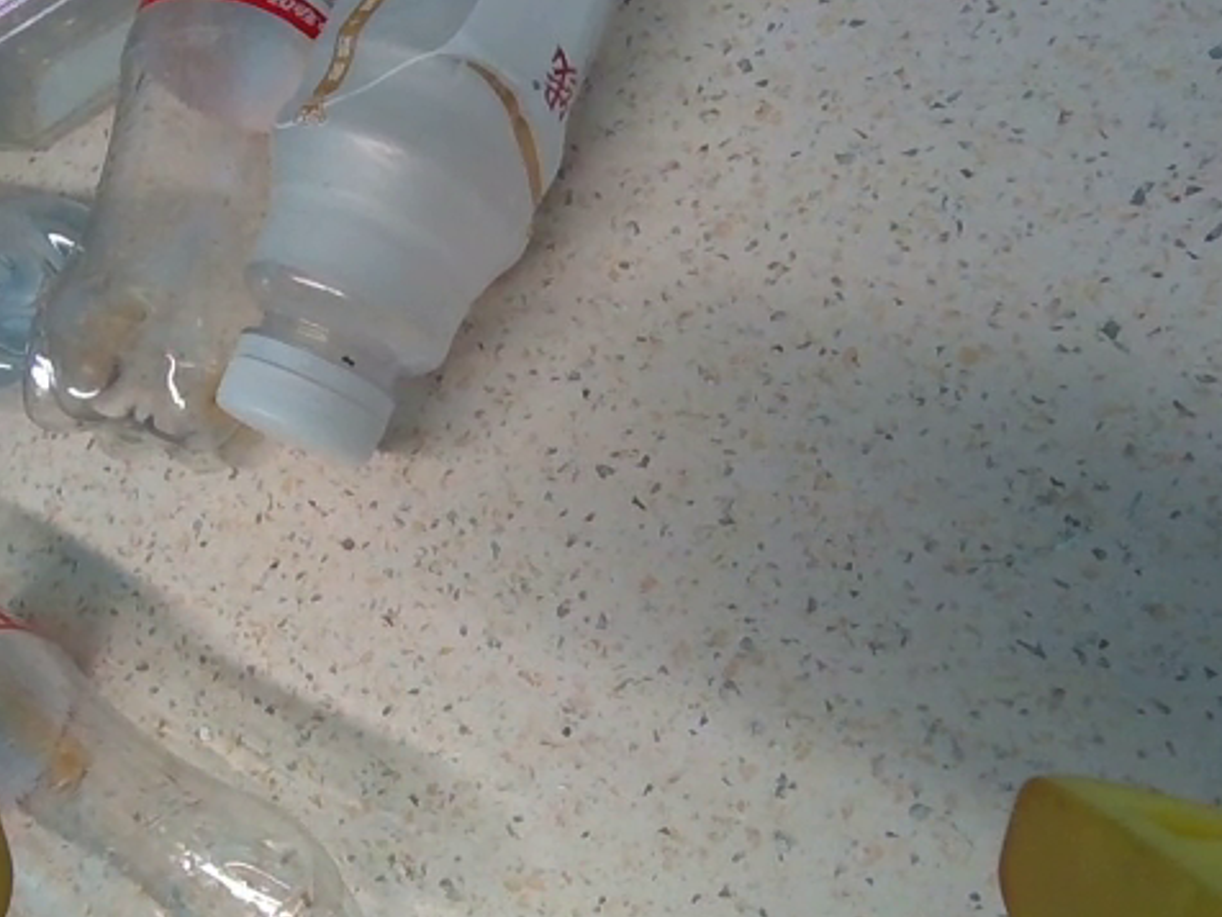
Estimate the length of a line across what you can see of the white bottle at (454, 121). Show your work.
Physical size ≈ 6.1 cm
Opposite edges: (315, 61), (558, 166)
Apparent size = √((558 − 315)² + (166 − 61)²) = 265 px
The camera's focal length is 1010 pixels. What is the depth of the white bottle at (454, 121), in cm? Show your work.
Depth = focal length × physical size / apparent size = 1010 × 6.1 / 265 = 23.2 cm
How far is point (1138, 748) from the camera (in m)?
0.181
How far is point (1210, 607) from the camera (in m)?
0.184
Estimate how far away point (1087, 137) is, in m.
0.219
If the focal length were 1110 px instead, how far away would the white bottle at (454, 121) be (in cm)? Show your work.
Depth = focal length × physical size / apparent size = 1110 × 6.1 / 265 = 25.6 cm
